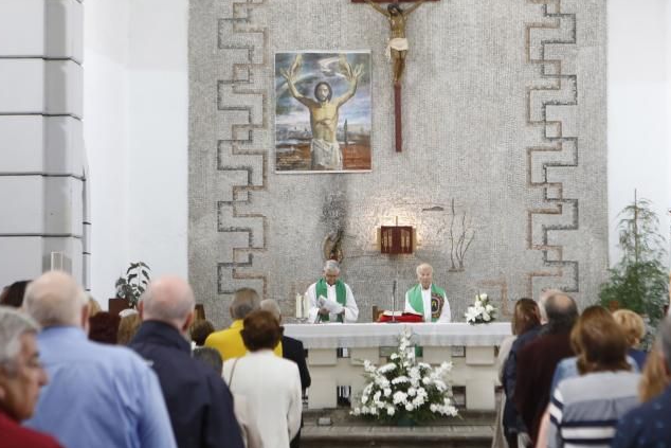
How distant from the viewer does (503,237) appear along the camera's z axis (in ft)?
57.6

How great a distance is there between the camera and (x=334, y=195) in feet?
58.2

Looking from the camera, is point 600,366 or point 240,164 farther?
point 240,164

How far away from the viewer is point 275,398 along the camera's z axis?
279 inches

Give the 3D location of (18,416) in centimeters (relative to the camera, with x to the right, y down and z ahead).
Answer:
(-75, 46, 342)

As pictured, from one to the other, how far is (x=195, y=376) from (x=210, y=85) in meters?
13.1

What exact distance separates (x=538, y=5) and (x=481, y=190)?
2.45m

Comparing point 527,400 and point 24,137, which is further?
point 24,137

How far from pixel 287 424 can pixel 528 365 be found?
128 cm

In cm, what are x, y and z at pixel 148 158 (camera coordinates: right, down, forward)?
(-234, -83, 1784)

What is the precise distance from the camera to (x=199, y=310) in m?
14.6

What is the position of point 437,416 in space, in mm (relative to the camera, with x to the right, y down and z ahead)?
(940, 1770, 13045)

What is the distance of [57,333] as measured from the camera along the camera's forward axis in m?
4.30

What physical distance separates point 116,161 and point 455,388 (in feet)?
17.5

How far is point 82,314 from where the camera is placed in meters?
4.39

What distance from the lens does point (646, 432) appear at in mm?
4152

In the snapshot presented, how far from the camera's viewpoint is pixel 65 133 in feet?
37.4

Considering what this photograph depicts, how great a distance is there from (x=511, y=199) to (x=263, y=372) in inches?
431

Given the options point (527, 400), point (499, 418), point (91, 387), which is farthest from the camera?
point (499, 418)

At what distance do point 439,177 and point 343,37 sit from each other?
84.7 inches

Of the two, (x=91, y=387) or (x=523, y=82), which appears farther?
(x=523, y=82)

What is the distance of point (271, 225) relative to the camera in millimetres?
17736

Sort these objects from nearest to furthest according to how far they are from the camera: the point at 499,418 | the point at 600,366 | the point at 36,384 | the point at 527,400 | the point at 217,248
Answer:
1. the point at 36,384
2. the point at 600,366
3. the point at 527,400
4. the point at 499,418
5. the point at 217,248
